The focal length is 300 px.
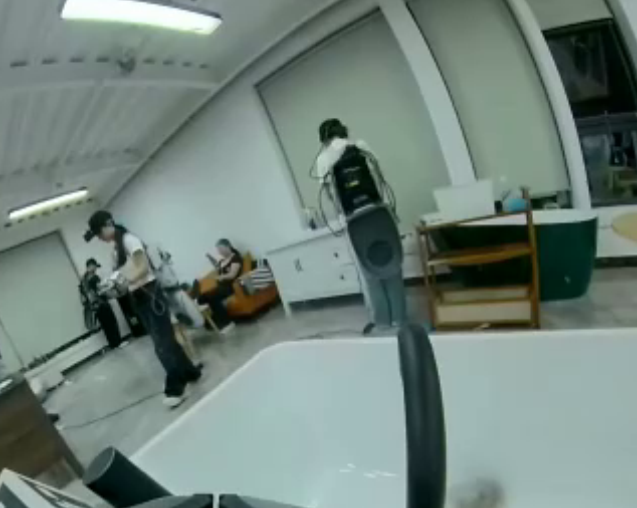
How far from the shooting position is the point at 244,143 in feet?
11.949

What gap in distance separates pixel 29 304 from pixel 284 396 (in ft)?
17.133

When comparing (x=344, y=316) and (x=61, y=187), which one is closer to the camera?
(x=344, y=316)

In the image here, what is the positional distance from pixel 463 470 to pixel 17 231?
6055 millimetres

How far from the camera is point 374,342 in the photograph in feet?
2.950

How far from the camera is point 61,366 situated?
11.672ft

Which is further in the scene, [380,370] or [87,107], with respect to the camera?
[87,107]

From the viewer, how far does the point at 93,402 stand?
2280mm

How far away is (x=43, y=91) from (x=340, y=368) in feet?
10.355

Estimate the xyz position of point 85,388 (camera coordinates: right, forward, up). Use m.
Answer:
(-2.840, 2.752, -1.547)

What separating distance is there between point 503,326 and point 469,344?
1.346 meters

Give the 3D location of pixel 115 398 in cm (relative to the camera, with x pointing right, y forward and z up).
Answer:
(-194.2, 226.9, -134.3)

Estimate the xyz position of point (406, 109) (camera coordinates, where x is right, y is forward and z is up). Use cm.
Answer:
(85.4, 299.3, 136.0)

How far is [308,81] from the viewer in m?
3.277

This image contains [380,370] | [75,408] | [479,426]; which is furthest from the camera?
[75,408]

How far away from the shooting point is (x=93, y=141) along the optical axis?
10.513 feet

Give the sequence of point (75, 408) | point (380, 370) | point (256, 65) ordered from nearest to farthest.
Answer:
point (380, 370) → point (75, 408) → point (256, 65)

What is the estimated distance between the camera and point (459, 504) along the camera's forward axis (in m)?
0.647

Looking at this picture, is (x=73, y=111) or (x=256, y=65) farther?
(x=256, y=65)

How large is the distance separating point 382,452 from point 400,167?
2.789 m

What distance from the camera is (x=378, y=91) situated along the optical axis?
3.047 meters

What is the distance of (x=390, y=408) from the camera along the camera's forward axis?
850 millimetres

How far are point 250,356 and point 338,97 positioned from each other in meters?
2.695
